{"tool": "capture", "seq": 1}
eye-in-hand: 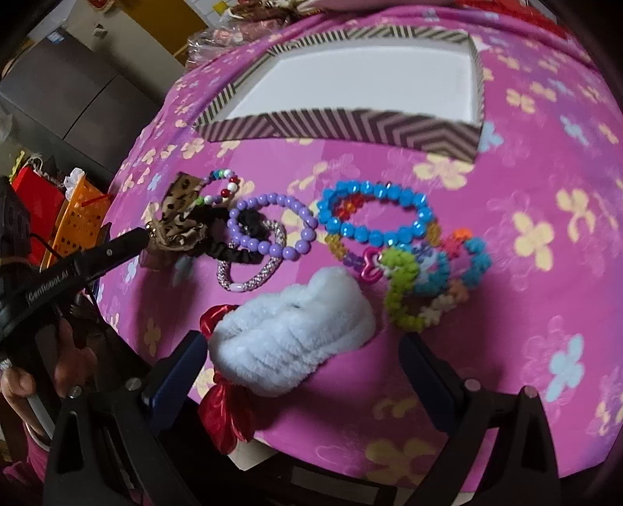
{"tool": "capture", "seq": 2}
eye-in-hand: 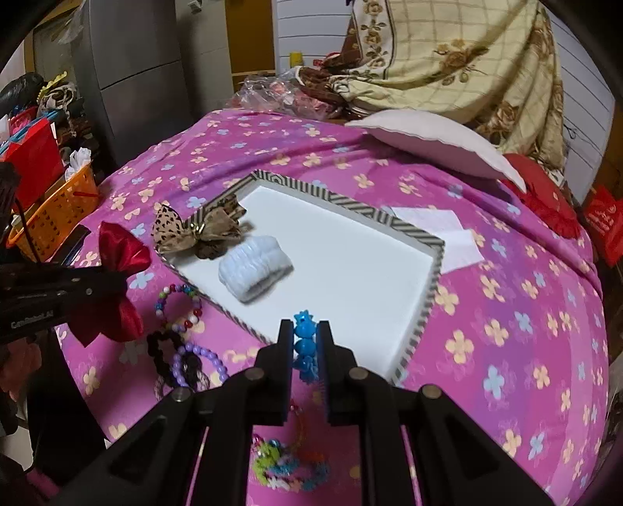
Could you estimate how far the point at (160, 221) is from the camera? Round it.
29 centimetres.
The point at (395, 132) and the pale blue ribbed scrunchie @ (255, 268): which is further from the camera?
The point at (395, 132).
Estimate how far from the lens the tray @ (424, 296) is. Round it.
25 centimetres.
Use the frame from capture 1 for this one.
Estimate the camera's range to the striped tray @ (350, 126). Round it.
16 centimetres.
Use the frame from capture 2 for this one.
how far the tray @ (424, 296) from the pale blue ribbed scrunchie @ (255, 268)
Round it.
20 centimetres.
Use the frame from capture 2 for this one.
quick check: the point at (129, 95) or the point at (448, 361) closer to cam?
The point at (448, 361).
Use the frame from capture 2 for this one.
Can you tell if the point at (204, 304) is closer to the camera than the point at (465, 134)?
Yes.
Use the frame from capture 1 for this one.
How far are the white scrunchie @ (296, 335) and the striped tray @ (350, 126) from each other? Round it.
16 centimetres.
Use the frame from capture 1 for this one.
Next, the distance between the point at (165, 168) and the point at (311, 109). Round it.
31 centimetres.
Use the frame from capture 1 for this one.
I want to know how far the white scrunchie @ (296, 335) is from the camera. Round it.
10 centimetres.
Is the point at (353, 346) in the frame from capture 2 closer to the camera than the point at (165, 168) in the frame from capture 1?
Yes.
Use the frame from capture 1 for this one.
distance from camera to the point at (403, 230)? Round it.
13 centimetres.
